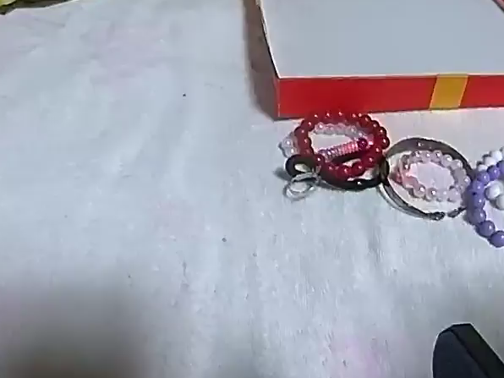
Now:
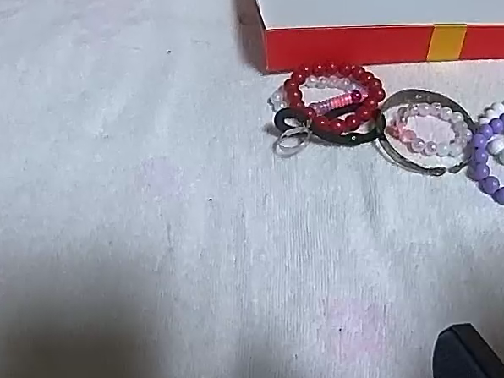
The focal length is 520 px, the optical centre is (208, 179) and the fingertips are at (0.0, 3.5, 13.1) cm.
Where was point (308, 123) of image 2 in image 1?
[317, 169]
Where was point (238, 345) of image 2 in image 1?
[249, 374]
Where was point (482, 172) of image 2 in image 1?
[479, 216]
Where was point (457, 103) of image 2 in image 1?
[457, 150]
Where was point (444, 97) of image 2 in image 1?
[445, 145]
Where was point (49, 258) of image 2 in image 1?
[69, 290]
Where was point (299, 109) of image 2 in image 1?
[309, 155]
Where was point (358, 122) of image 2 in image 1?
[363, 168]
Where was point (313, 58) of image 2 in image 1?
[322, 106]
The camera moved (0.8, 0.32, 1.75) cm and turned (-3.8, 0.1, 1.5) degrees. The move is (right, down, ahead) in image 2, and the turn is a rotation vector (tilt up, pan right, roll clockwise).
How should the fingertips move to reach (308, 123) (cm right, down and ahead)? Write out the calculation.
Match in image 1: (317, 169)
Lens distortion: small
Corrected for the turn = (317, 169) rotated by (3.8, -0.1, -1.5) degrees = (316, 132)
Disparity in y = 132 - 123 = 9 px, too small to triangulate
Depth by eye ≈ 27.8 cm
Right of the camera = (x - centre x) * depth / focal length = (308 - 208) * 27.8 / 520 = 5.3 cm
Down from the camera = (y - centre y) * depth / focal length = (123 - 179) * 27.8 / 520 = -3.0 cm
Offset = (right, down, depth) - fingertips = (5.3, -3.0, 27.8) - (0.0, 3.5, 13.1) = (5.3, -6.5, 14.7) cm
Would the fingertips close on that exact spot? no
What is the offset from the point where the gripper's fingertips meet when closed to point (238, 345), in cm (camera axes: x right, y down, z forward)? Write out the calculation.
Match in image 1: (249, 374)
Lens distortion: too large to triangulate
Depth by eye ≈ 22.4 cm
Right of the camera ≈ 1.3 cm
Down from the camera ≈ 7.4 cm
Offset = (right, down, depth) - fingertips = (1.3, 7.4, 22.4) - (0.0, 3.5, 13.1) = (1.3, 3.9, 9.3) cm
Would the fingertips close on that exact spot? no
